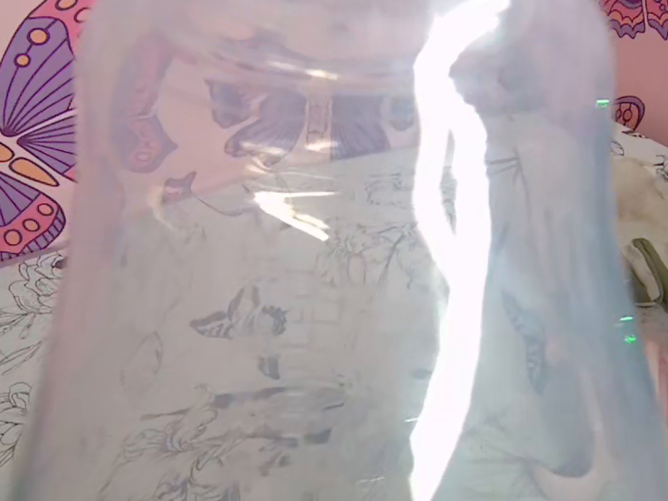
Q: By how much does the camera's distance to point [653, 41] exceed its distance to point [32, 127]?
(1) 0.240m
(2) 0.124m
A: (1)
Q: distance from camera to point [17, 204]?
(1) 0.150m
(2) 0.537m
(3) 0.283m
A: (2)
Q: Based on this photo, what's the distance between point [17, 204] and point [29, 345]?
(1) 0.270m
(2) 0.520m
(3) 1.002m
(4) 0.140m
A: (4)
Q: How far is point [20, 248] from me, looking through this camera?
(1) 0.164m
(2) 0.089m
(3) 0.557m
(4) 0.302m
A: (3)
Q: Estimate the distance from the camera to point [652, 61].
(1) 0.765m
(2) 1.379m
A: (1)
